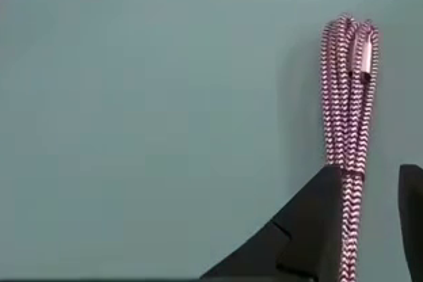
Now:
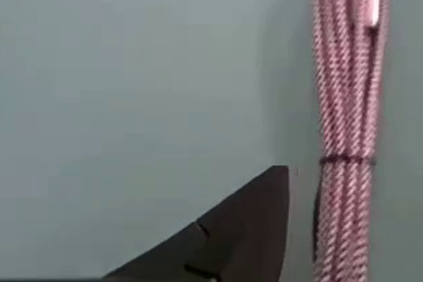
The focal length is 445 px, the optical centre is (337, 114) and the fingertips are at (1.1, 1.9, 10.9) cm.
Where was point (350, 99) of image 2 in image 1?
[347, 127]
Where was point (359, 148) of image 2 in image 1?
[355, 164]
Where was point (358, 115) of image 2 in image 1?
[354, 139]
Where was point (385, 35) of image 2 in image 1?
[375, 81]
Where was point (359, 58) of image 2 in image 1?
[356, 97]
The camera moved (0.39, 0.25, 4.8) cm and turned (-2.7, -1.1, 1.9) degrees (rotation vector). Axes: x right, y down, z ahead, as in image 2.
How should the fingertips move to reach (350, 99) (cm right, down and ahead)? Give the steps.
In image 1: (347, 127)
Lens distortion: small
With the camera's turn undone = (347, 127) rotated by (2.7, 1.1, -1.9) degrees = (356, 106)
Disparity in y = 106 - 99 = 7 px, too small to triangulate
Depth by eye ~ 14.2 cm
Right of the camera = (x - centre x) * depth / focal length = (350 - 337) * 14.2 / 445 = 0.4 cm
Down from the camera = (y - centre y) * depth / focal length = (99 - 114) * 14.2 / 445 = -0.5 cm
Offset = (right, down, depth) - fingertips = (0.4, -0.5, 14.2) - (1.1, 1.9, 10.9) = (-0.7, -2.4, 3.3) cm
Between the fingers? no
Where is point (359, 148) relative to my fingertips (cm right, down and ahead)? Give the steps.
In image 1: (355, 164)
Lens distortion: small
With the camera's turn undone = (355, 164) rotated by (2.7, 1.1, -1.9) degrees = (365, 142)
Disparity in x = 365 - 359 = 6 px, too small to triangulate
Depth by eye ~ 13.3 cm
Right of the camera = (x - centre x) * depth / focal length = (359 - 337) * 13.3 / 445 = 0.7 cm
Down from the camera = (y - centre y) * depth / focal length = (148 - 114) * 13.3 / 445 = 1.0 cm
Offset = (right, down, depth) - fingertips = (0.7, 1.0, 13.3) - (1.1, 1.9, 10.9) = (-0.4, -0.9, 2.4) cm
Between the fingers? no
